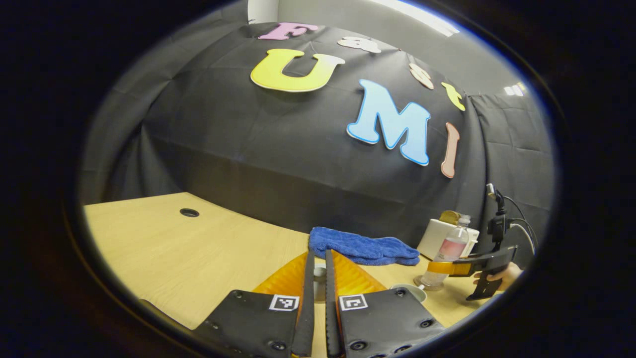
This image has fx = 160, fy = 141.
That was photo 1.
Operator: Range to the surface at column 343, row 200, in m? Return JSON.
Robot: {"value_m": 0.516}
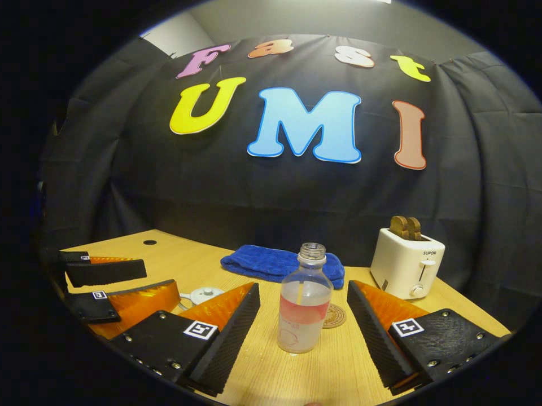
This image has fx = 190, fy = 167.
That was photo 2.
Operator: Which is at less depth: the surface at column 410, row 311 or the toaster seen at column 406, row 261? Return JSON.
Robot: {"value": "surface at column 410, row 311"}
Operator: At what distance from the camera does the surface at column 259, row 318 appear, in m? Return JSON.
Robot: {"value_m": 0.248}
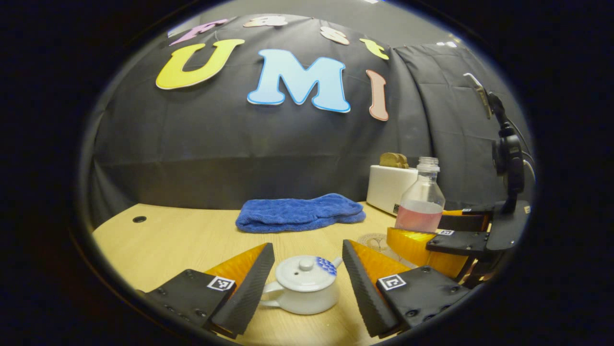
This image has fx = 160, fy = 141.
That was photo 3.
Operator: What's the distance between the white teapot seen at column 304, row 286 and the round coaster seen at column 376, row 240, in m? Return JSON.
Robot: {"value_m": 0.239}
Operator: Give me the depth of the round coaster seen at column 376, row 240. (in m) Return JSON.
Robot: {"value_m": 0.288}
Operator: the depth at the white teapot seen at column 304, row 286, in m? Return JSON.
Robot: {"value_m": 0.112}
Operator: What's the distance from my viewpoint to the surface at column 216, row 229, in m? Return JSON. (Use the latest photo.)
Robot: {"value_m": 0.317}
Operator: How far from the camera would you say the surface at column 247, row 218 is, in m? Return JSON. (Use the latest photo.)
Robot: {"value_m": 0.338}
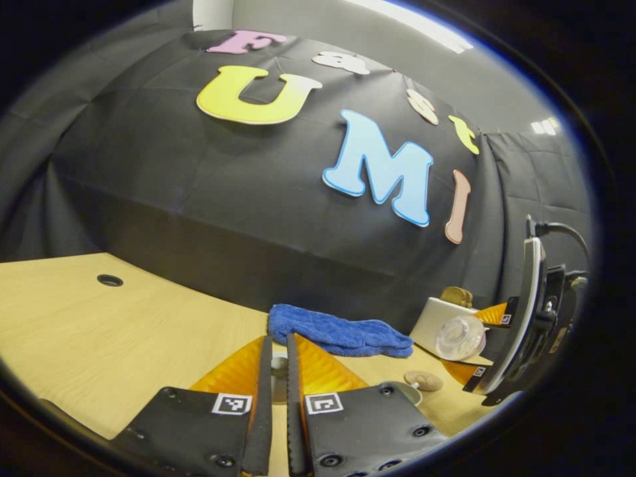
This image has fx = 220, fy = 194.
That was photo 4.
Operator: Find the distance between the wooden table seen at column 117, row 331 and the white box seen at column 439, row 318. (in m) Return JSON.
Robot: {"value_m": 0.709}
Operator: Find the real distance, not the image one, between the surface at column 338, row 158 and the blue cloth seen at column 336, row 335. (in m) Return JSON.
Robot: {"value_m": 0.498}
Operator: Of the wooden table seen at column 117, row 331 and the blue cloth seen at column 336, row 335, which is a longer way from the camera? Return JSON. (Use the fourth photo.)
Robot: {"value": "blue cloth"}
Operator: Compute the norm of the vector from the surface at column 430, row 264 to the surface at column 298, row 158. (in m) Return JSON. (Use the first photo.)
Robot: {"value_m": 0.504}
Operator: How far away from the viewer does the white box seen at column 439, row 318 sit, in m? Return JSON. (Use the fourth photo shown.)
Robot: {"value_m": 0.499}
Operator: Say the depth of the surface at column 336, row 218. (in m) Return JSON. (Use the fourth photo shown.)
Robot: {"value_m": 0.542}
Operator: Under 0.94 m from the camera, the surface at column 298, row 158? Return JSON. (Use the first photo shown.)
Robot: {"value": true}
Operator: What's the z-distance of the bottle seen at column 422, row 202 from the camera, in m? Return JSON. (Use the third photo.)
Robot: {"value_m": 0.137}
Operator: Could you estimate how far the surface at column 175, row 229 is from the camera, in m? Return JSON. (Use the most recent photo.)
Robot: {"value_m": 0.420}
